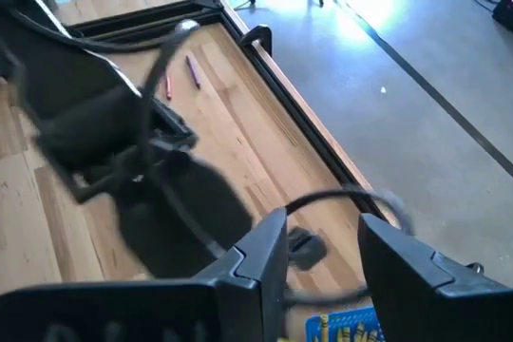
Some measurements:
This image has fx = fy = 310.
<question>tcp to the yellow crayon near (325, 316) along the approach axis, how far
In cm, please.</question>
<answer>18.2 cm</answer>
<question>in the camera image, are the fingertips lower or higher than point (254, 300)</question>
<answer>higher</answer>
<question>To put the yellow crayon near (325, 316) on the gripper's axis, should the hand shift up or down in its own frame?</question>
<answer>down</answer>
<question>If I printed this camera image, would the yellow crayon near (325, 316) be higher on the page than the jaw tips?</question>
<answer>no</answer>
